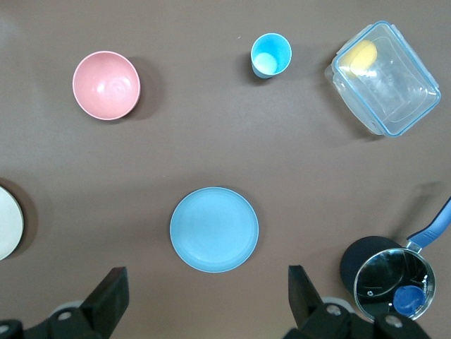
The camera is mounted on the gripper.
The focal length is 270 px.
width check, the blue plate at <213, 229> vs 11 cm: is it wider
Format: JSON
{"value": true}
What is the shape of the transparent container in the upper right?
Rectangular with rounded corners
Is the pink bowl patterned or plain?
Plain, without any pattern
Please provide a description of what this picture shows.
A pink bowl, a blue cup, a clear container holding a yellow item, a blue plate, a partly visible white round item and a dark pot with a blue handle rest on a grey-brown surface, with dark gripper fingers at the lower edge.
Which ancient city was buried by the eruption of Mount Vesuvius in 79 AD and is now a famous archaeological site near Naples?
The city was Pompeii.
